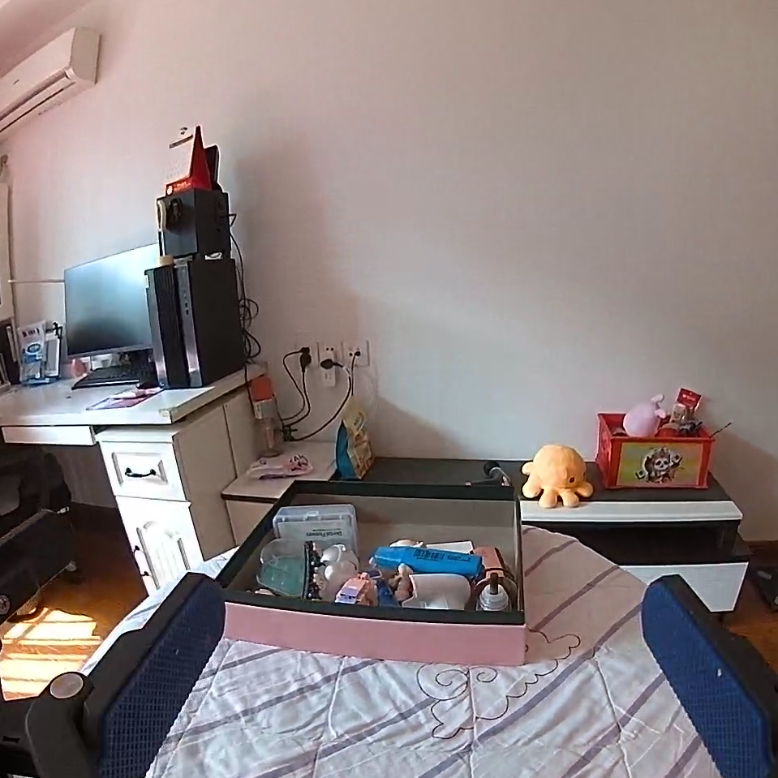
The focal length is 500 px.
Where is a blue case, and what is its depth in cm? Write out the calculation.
Pixel: (431, 558)
Endpoints: (373, 555), (482, 566)
Span in the image = sqrt((482 - 373)^2 + (566 - 555)^2) = 110 px
True span: about 10.3 cm
Distance = focal length * true span / span in the image = 500 * 10.3 / 110 = 46.8 cm
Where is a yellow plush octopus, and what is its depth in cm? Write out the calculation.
Pixel: (557, 477)
Endpoints: (555, 443), (557, 506)
Span in the image = sqrt((557 - 555)^2 + (506 - 443)^2) = 63 px
True span: about 16.7 cm
Distance = focal length * true span / span in the image = 500 * 16.7 / 63 = 132.5 cm
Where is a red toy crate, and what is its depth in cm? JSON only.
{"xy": [655, 451], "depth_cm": 131.4}
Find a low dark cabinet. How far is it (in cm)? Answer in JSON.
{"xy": [634, 512], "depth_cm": 122.7}
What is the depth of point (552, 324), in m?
1.46
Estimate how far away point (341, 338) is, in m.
1.56
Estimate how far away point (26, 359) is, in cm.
175.4
